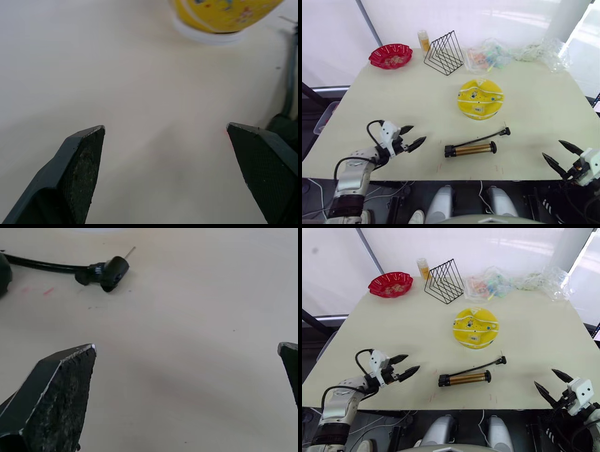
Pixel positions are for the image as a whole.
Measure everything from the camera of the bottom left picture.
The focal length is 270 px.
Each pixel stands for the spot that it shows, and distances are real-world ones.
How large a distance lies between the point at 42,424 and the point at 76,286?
186 millimetres

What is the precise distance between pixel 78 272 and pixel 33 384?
182mm

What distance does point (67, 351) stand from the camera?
0.089 meters

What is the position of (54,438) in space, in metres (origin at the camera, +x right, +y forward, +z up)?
(-0.024, 0.068, -0.025)

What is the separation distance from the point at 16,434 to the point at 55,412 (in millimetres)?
13

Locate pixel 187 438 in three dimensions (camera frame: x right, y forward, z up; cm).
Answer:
(1.7, 11.9, -4.4)

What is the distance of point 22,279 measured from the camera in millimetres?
241

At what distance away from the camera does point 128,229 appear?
0.308 metres

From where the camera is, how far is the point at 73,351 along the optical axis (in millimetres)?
88

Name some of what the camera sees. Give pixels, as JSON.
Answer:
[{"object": "needle", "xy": [130, 252]}]

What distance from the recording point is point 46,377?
6.9 cm

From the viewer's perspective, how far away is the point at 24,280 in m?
0.240

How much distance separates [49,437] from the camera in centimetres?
6.7

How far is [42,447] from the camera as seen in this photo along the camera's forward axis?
64mm
